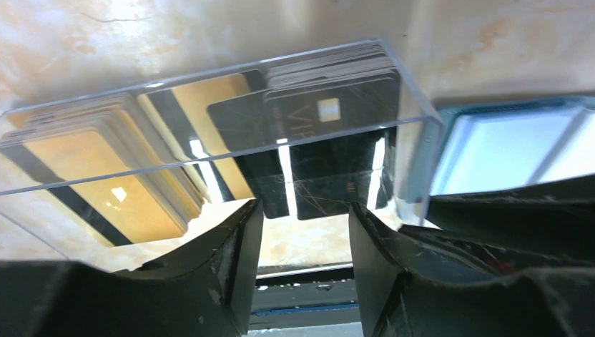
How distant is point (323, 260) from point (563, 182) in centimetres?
21.7

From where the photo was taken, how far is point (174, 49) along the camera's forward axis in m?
0.14

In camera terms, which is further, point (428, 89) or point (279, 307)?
point (279, 307)

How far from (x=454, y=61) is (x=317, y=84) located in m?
0.07

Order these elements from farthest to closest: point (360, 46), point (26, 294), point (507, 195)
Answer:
point (360, 46)
point (507, 195)
point (26, 294)

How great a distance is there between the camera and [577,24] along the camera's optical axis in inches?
5.47

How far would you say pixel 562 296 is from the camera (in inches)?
1.20

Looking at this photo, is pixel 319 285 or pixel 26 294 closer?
pixel 26 294

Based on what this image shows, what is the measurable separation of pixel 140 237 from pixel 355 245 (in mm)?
140

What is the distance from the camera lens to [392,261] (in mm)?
78

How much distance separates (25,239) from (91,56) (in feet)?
0.61

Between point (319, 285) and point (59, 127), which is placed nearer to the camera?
point (59, 127)

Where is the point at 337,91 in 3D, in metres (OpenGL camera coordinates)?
(0.018, 0.034, -0.138)

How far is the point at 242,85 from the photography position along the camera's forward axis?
14.7 centimetres

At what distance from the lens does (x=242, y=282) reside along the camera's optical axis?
102 mm

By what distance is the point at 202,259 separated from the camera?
7.8cm

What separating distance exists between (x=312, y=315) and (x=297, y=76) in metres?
0.32

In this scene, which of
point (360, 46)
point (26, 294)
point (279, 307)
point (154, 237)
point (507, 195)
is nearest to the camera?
point (26, 294)

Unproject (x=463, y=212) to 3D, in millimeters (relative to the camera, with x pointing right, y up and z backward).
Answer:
(67, -18, -122)

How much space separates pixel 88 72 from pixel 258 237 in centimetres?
11.0

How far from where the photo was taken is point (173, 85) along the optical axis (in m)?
0.15

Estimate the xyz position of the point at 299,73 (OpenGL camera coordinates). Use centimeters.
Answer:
(0.1, 4.4, -14.3)

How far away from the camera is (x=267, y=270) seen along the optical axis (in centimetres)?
29.9
